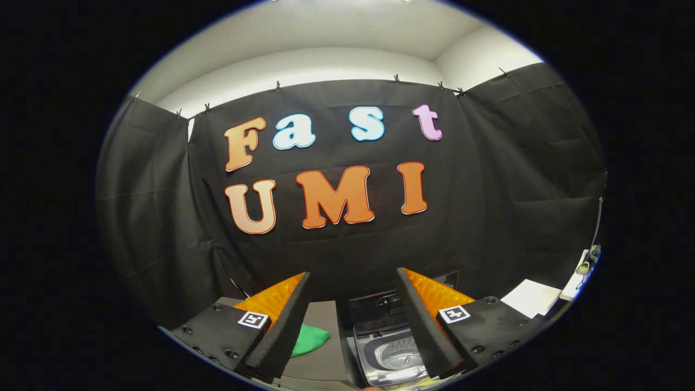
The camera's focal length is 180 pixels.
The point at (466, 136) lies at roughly 974 mm from the camera.
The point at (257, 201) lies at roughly 890 mm from the camera.
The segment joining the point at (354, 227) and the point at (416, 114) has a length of 881 mm.
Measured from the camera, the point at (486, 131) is 895 mm away.
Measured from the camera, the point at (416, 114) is 939 mm away.
